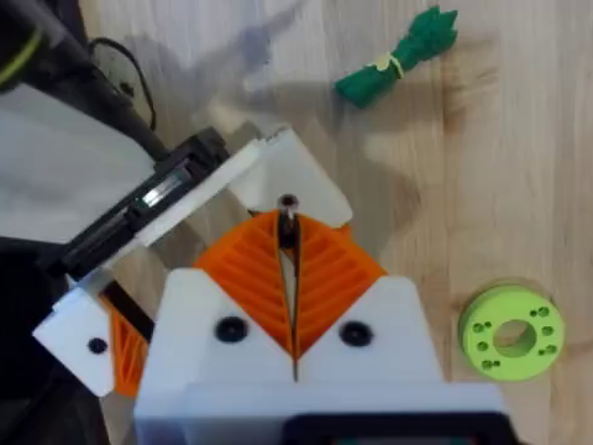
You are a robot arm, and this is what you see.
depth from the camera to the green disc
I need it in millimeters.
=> 395 millimeters
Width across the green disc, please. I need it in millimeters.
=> 87 millimeters
